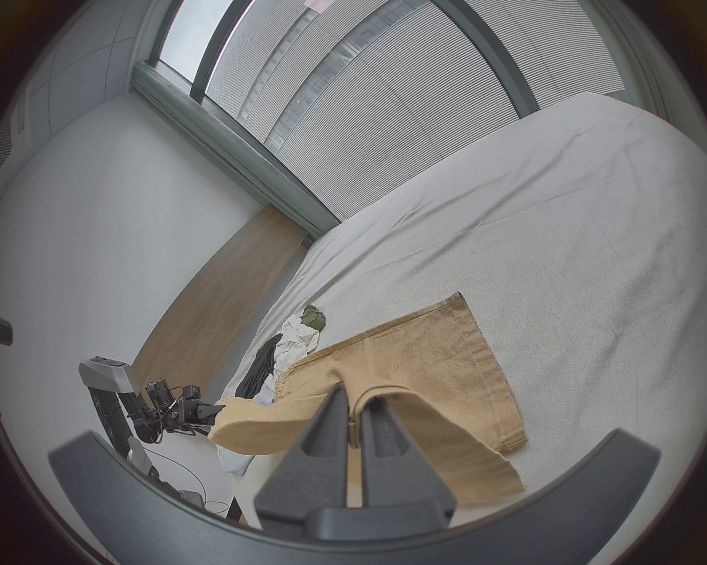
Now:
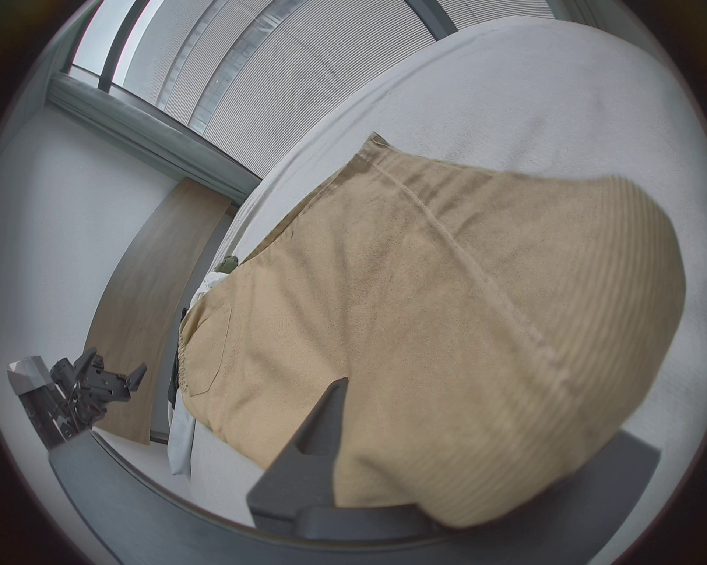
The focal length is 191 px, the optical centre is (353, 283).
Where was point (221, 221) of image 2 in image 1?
[296, 251]
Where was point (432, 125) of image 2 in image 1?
[506, 321]
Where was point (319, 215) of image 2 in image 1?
[420, 356]
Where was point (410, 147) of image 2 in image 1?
[488, 336]
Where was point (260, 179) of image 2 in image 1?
[337, 220]
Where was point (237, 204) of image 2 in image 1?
[312, 238]
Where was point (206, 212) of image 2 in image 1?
[285, 241]
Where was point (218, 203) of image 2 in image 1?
[296, 234]
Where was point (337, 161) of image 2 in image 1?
[432, 293]
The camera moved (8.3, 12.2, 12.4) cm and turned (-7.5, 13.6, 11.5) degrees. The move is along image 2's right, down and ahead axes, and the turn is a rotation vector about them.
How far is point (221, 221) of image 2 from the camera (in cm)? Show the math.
Same point in image 1: (296, 251)
Lens distortion: too large to triangulate
Depth by eye ≈ 108.4 cm
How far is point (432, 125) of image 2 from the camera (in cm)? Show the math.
Same point in image 1: (506, 321)
Lens distortion: too large to triangulate
Depth by eye ≈ 13.1 cm
